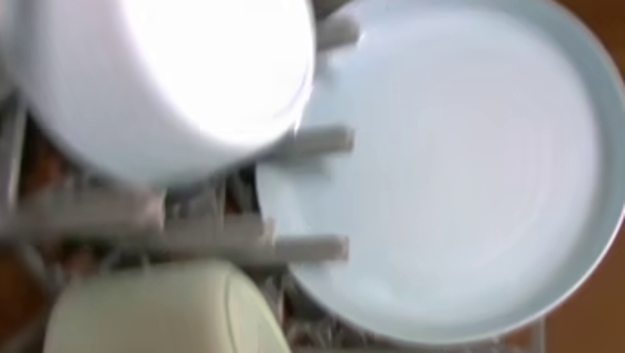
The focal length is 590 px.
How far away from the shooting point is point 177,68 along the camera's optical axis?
0.633ft

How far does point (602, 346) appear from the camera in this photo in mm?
569

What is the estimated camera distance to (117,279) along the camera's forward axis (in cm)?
19.9

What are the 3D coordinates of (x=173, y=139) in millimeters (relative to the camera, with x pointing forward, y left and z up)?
(201, 44, 12)

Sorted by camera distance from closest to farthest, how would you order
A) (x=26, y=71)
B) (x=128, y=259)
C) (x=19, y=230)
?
(x=26, y=71) < (x=19, y=230) < (x=128, y=259)

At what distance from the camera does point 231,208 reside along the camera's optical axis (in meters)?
0.325

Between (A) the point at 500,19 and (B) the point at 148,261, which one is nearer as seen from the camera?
(B) the point at 148,261

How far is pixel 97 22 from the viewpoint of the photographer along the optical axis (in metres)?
0.182

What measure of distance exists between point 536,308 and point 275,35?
171 mm

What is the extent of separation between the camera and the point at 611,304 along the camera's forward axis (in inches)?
22.65

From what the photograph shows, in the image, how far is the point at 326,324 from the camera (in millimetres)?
355

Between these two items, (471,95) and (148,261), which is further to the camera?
(471,95)

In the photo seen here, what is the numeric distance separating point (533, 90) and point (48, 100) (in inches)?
8.87

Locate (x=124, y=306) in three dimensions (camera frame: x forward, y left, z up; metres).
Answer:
(0.184, 0.056, -0.040)

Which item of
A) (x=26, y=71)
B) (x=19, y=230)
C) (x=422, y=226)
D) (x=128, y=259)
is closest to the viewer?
(x=26, y=71)

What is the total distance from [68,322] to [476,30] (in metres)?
0.242

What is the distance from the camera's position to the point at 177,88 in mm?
193

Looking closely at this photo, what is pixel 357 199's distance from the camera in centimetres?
31.8

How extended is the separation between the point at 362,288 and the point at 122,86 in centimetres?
16.2

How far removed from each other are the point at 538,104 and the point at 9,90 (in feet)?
0.777

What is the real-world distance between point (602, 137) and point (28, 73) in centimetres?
25.0

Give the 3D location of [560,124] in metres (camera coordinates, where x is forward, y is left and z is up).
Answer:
(0.294, -0.128, 0.027)
